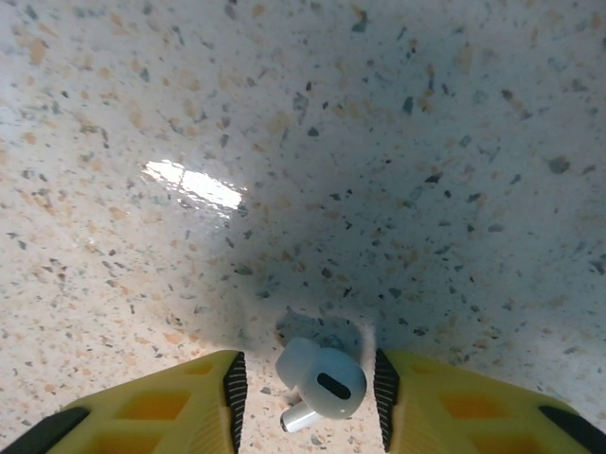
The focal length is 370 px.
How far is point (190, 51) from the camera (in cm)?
7.3
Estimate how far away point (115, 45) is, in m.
0.07
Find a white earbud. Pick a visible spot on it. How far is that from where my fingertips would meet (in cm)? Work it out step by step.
Where the fingertips would meet: at (309, 368), depth ≈ 9.3 cm
White earbud: at (329, 380), depth ≈ 8.5 cm
Forward = object depth - fingertip depth = 8.5 - 9.3 = -0.8 cm
Right of the fingertips ≈ 0.4 cm
Down from the fingertips ≈ 0.0 cm
Straight-line distance = sqrt(forward^2 + right^2 + down^2) = sqrt((-0.8)^2 + 0.4^2 + 0.0^2) = 0.9 cm
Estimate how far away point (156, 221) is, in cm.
8.9
